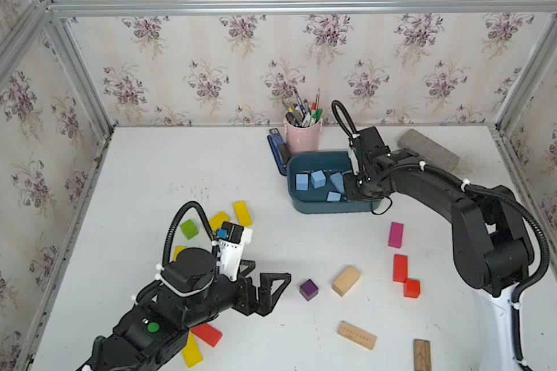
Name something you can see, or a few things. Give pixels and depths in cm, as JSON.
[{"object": "magenta block", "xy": [396, 231], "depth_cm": 99.9}, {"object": "red long block", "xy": [400, 261], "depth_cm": 95.4}, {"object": "stamped wood long block", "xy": [347, 331], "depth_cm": 84.4}, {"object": "tan wood block", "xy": [351, 274], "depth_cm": 91.9}, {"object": "pink pen cup", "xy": [298, 140], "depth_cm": 113.2}, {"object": "purple cube block", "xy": [308, 289], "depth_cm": 89.0}]
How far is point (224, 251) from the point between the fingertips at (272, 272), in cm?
12.3
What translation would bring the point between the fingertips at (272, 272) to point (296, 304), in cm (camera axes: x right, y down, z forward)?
4.5, 10.4, 13.3
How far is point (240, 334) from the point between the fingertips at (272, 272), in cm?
18.4
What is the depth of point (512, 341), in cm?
61.6
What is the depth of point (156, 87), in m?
1.15
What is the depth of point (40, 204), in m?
0.96
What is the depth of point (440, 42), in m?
1.08
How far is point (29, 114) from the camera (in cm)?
92.5
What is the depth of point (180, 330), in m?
0.60
